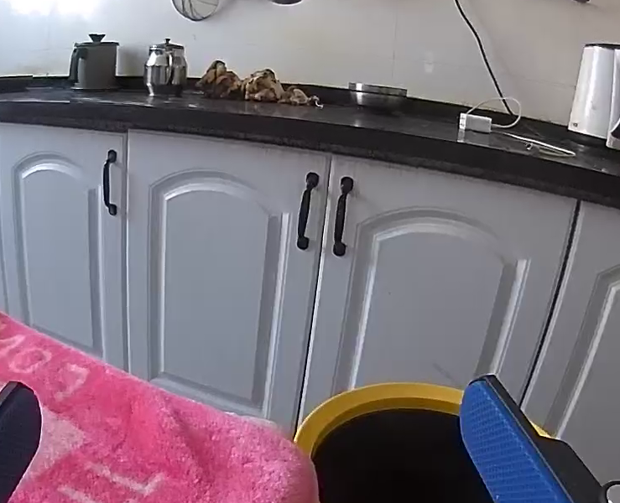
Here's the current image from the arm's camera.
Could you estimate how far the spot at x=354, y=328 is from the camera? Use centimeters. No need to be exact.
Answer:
87
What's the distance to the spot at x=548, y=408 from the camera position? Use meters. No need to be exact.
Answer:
0.80
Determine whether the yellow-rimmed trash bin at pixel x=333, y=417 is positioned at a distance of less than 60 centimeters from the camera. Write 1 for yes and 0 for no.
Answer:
1
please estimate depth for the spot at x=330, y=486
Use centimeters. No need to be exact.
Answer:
50
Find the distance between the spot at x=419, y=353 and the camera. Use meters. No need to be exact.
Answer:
0.85
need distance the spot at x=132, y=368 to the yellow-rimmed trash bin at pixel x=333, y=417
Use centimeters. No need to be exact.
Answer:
72
